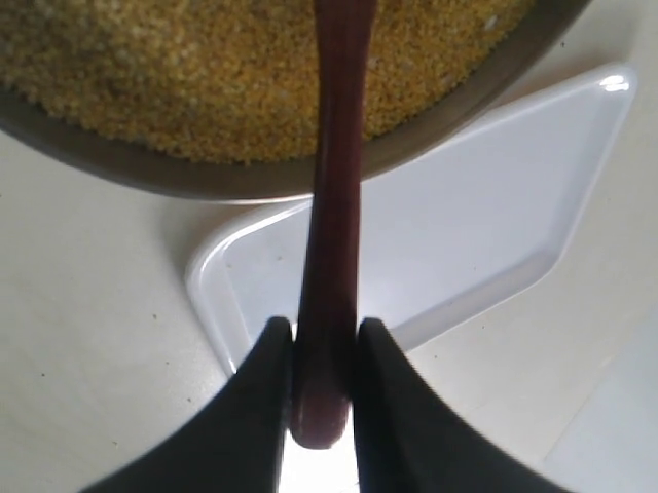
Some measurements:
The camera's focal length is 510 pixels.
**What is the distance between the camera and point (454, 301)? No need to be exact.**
37 cm

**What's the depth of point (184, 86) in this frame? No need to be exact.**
10 cm

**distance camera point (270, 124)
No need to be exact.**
12 cm

